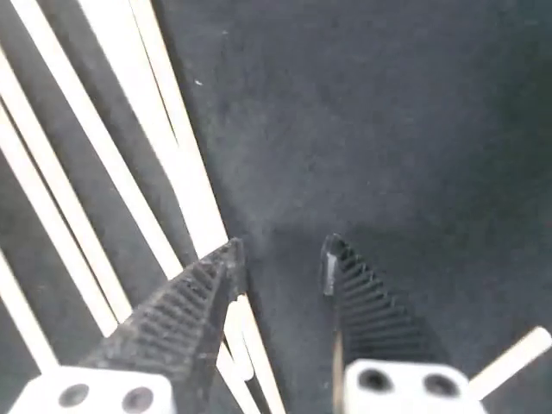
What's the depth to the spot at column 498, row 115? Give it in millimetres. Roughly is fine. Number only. 129
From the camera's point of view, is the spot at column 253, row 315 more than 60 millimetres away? Yep
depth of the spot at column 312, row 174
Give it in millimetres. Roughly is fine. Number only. 133
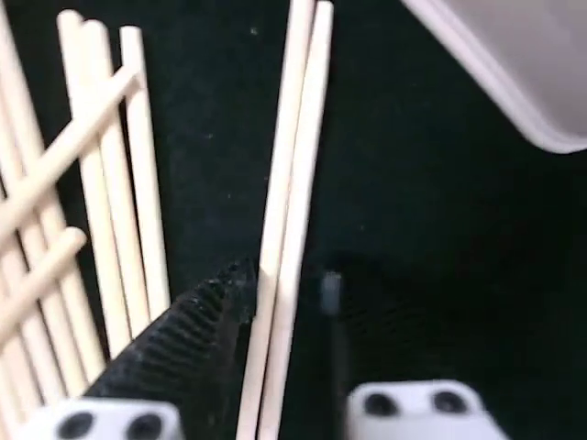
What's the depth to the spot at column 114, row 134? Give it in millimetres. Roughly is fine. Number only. 107
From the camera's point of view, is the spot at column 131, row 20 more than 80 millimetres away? Yep
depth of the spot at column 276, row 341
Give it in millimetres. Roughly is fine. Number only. 123
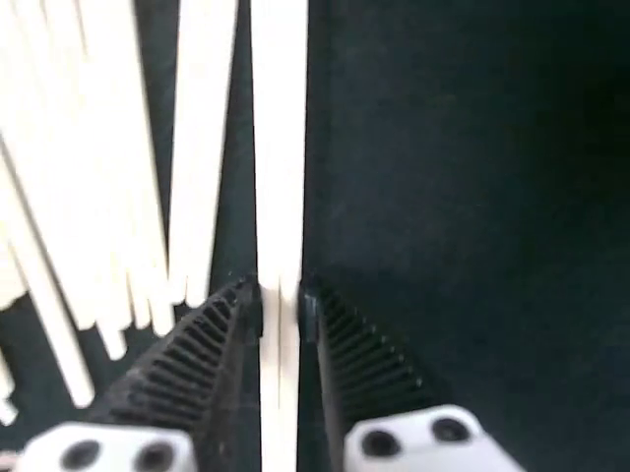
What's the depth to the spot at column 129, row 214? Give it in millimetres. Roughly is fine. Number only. 121
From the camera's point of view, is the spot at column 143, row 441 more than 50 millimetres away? Yep
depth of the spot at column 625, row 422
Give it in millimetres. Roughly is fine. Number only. 160
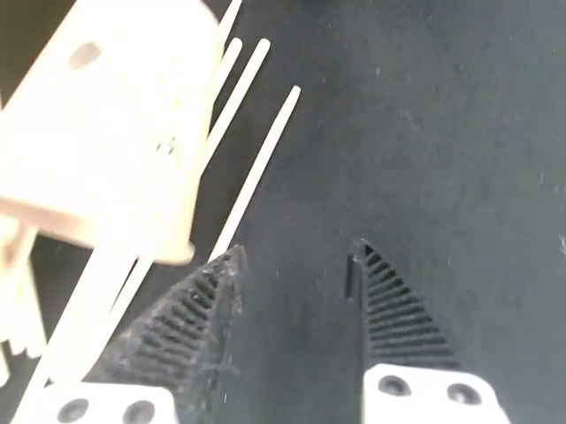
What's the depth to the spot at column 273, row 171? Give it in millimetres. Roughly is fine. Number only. 205
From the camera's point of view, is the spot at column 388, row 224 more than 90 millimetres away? Yep
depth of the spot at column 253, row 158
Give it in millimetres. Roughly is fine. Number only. 201
